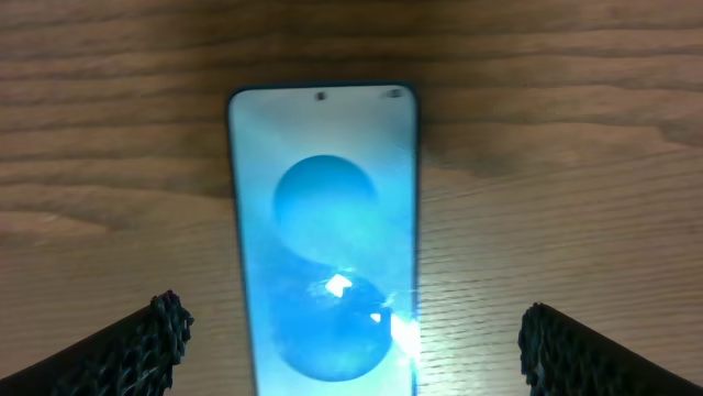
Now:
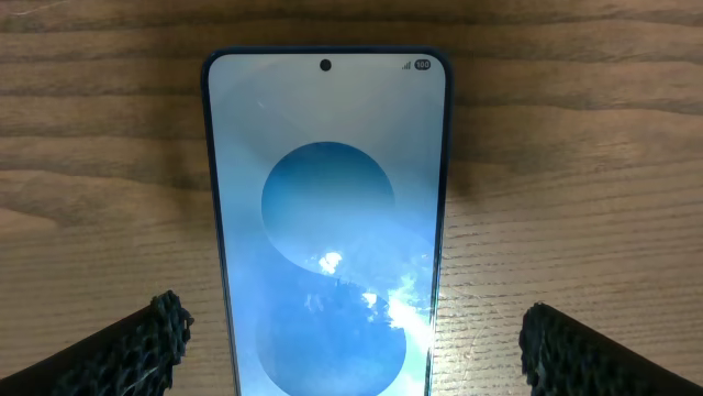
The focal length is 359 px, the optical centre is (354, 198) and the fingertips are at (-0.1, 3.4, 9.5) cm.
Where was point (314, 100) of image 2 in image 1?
[313, 123]
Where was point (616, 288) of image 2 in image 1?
[572, 272]
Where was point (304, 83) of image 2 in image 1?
[305, 110]
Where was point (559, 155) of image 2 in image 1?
[512, 161]
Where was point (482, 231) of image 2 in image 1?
[454, 226]
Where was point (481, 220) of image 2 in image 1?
[452, 217]
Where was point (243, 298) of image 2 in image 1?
[259, 287]
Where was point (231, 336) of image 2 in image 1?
[248, 321]
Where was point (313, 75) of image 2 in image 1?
[311, 104]
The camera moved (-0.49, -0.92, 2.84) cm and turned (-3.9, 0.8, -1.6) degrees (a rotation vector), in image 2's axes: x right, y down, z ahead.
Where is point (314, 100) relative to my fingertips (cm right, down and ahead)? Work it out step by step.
Match in image 1: (313, 123)
Lens distortion: small
Corrected for the turn = (313, 123) rotated by (3.9, -0.8, 1.6) degrees = (310, 96)
Parallax in x = 310 - 314 = -4 px, too small to triangulate
Estimated depth ~ 10.6 cm
Right of the camera = (x - centre x) * depth / focal length = (314 - 354) * 10.6 / 359 = -1.2 cm
Down from the camera = (y - centre y) * depth / focal length = (100 - 198) * 10.6 / 359 = -2.9 cm
From the fingertips = (right, down, depth) - fingertips = (-1.2, -2.9, 10.6) - (-0.1, 3.4, 9.5) = (-1.1, -6.3, 1.1) cm
Between the fingers? no
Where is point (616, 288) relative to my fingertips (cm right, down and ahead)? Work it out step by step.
Match in image 1: (572, 272)
Lens distortion: small
Corrected for the turn = (572, 272) rotated by (3.9, -0.8, 1.6) degrees = (561, 252)
Parallax in x = 561 - 616 = -55 px
Pixels from centre = 561 - 354 = 207 px
Depth = (focal length * move right - pixels from centre * move ahead) / parallax = (359 * (-0.49) - 207 * 2.84) / (-55) = (-175.91 - 587.88) / (-55) = -763.79 / (-55) = 13.9 cm
Right of the camera ~ 10.3 cm
Down from the camera ~ 3.5 cm
From the fingertips = (right, down, depth) - fingertips = (10.3, 3.5, 13.9) - (-0.1, 3.4, 9.5) = (10.4, 0.1, 4.4) cm
Between the fingers? no
